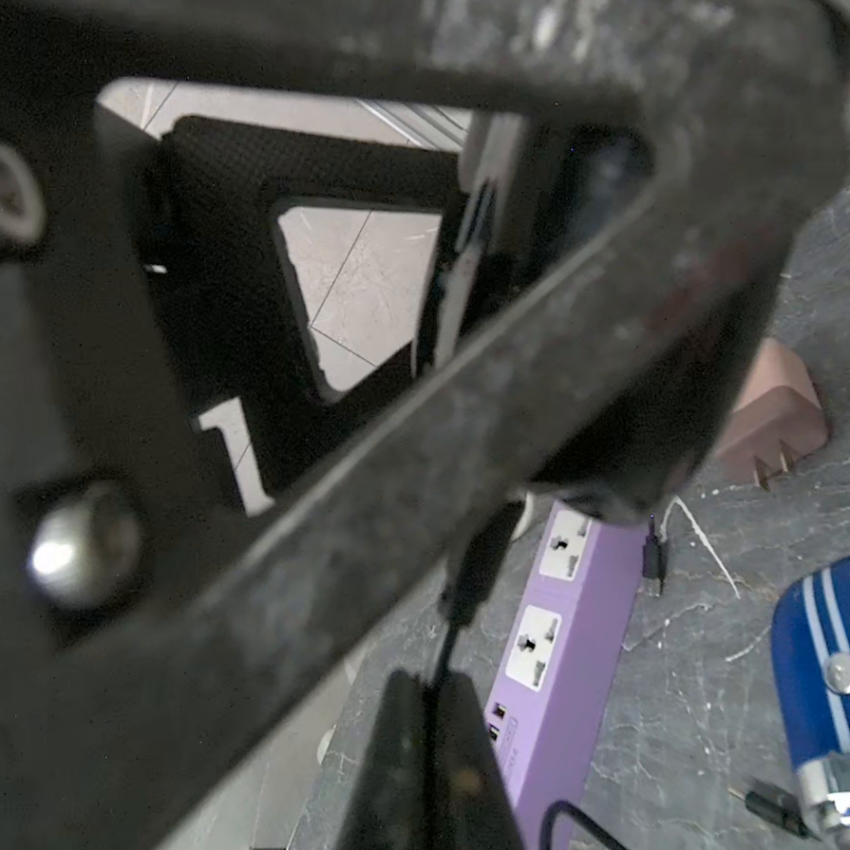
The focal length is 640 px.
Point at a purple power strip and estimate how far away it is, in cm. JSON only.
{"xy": [545, 706], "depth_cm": 28.9}
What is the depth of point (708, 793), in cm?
23.5
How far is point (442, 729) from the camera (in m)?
0.081
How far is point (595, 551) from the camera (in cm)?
31.4
